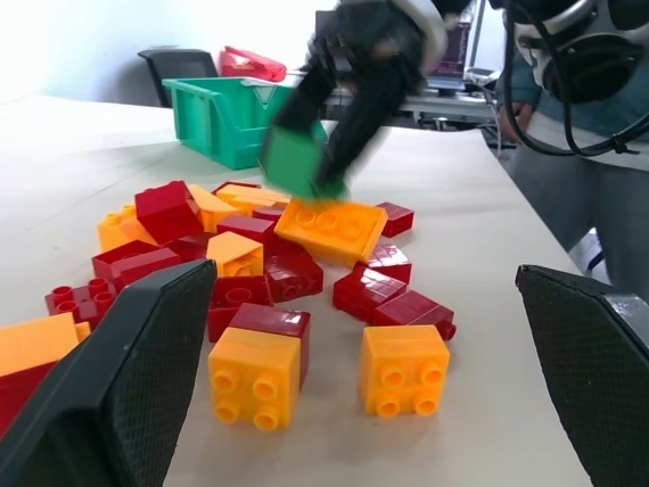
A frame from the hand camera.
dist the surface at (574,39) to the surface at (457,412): 27.3 cm
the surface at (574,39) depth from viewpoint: 30.7 cm
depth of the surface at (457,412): 18.9 cm
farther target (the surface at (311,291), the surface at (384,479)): the surface at (311,291)
